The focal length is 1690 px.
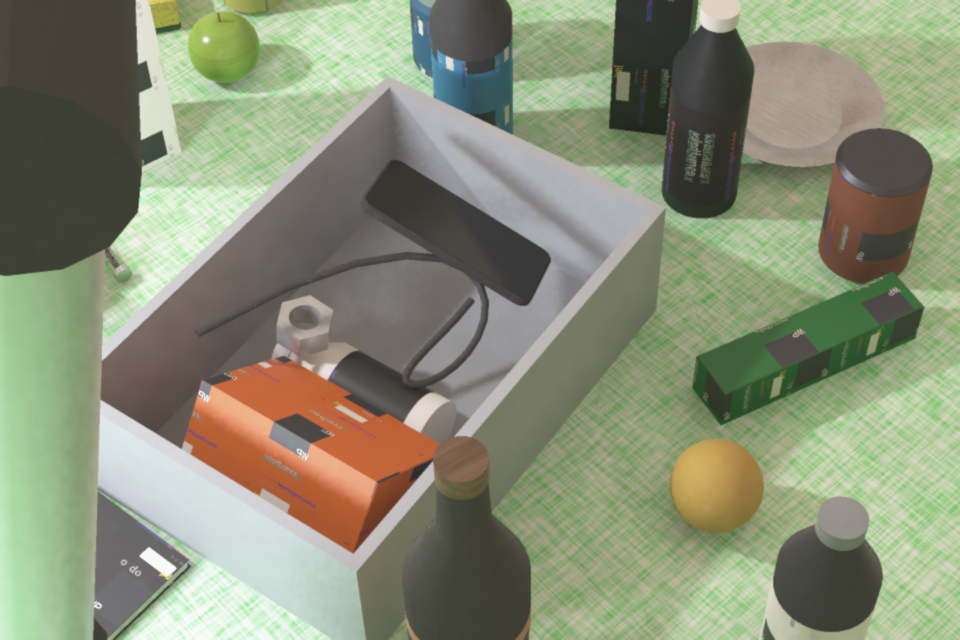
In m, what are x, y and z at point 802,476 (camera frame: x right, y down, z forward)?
(0.239, 0.116, 1.252)

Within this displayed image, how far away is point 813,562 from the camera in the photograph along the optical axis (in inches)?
40.01

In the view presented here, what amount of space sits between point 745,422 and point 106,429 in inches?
18.66

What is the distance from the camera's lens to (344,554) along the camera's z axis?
1.076 meters

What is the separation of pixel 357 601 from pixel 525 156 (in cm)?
39.0

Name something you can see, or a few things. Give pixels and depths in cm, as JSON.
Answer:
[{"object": "phone", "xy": [456, 232], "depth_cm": 127.8}, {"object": "bottle", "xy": [825, 578], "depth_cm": 101.5}]

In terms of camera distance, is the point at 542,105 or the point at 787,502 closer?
the point at 787,502

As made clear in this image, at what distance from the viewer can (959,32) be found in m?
1.561

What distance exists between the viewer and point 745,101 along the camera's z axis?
1.331 meters

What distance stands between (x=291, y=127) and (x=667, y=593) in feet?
1.840

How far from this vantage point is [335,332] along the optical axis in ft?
4.407

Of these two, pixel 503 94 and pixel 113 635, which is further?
pixel 503 94

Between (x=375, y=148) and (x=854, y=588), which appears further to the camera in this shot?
(x=375, y=148)

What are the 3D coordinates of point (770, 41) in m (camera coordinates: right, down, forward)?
(0.267, -0.256, 1.558)

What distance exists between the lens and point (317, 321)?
1270 millimetres

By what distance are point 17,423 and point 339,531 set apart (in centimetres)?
45.8

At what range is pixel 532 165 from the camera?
4.297ft

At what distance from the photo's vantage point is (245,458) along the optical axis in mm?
1169
